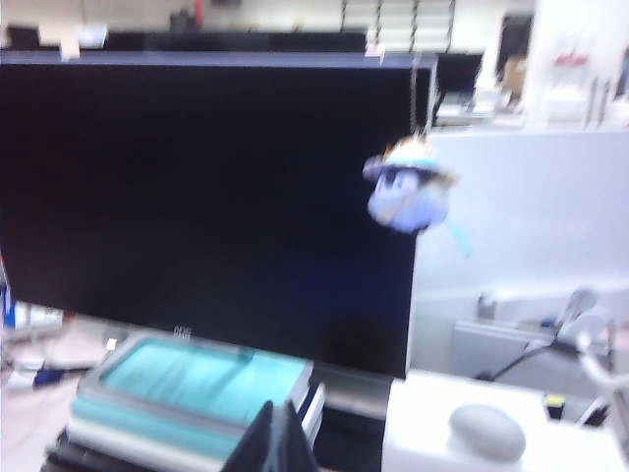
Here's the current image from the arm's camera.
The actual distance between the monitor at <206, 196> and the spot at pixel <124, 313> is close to 8 in.
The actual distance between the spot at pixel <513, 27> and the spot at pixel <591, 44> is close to 23 in.
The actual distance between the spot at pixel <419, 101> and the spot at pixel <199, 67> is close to 8 in.
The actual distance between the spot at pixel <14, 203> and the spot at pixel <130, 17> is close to 171 in.
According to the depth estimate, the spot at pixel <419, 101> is 14 in from the camera.
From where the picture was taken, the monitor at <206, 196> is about 18 in away.
